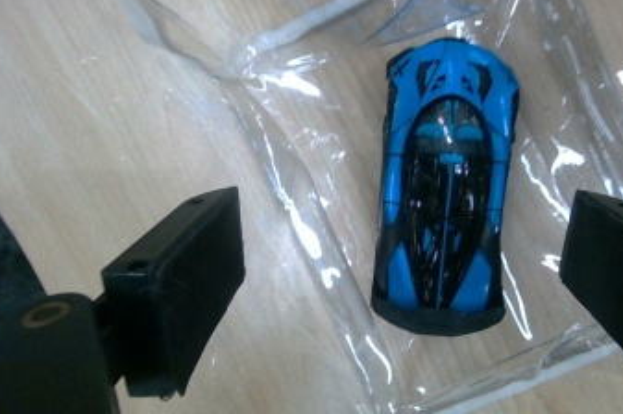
Quick question, how long is the car at (446, 183)?
Answer: 15.1 cm
What's the as-the-crow-flies distance from the bag at (341, 137) to the car at (446, 183)?
Answer: 6.7 cm
how wide the car at (446, 183) is?
Answer: 6.3 cm
From where this photo was taken, how far away is the bag at (341, 137)?
Answer: 22.9 cm
